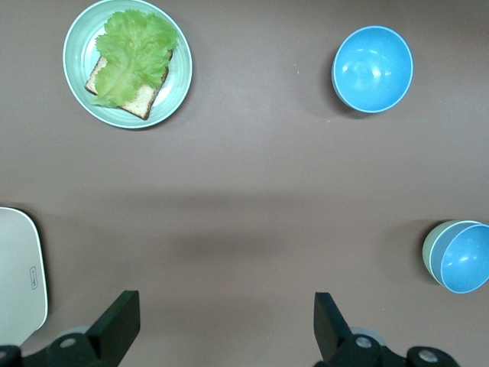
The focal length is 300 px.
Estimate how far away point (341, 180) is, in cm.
54.7
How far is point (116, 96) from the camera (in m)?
0.462
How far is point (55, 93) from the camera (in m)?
0.481
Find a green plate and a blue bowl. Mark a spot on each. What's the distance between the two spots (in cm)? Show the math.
Green plate: at (80, 53), depth ≈ 46.5 cm
Blue bowl: at (372, 64), depth ≈ 51.0 cm
Offset across the image ≈ 48.1 cm
Depth offset = 51.0 - 46.5 = 4.5 cm
Straight-line distance = √(offset across the image² + depth offset²) = √(48.1² + 4.5²) = 48.3 cm
